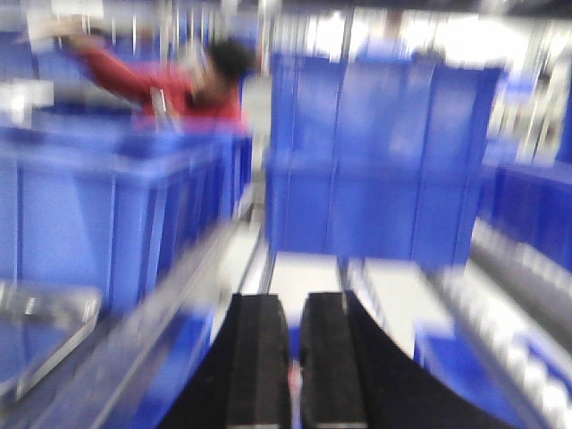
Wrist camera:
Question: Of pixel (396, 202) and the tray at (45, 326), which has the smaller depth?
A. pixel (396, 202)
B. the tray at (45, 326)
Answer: B. the tray at (45, 326)

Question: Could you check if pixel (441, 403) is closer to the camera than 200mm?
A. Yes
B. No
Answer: A. Yes

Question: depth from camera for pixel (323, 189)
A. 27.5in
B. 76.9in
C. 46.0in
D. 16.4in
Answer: A. 27.5in

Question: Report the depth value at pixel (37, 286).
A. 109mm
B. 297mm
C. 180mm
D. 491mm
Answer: D. 491mm

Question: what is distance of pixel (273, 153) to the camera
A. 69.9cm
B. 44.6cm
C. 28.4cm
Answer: A. 69.9cm

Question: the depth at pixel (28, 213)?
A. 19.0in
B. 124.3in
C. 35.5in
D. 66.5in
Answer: A. 19.0in

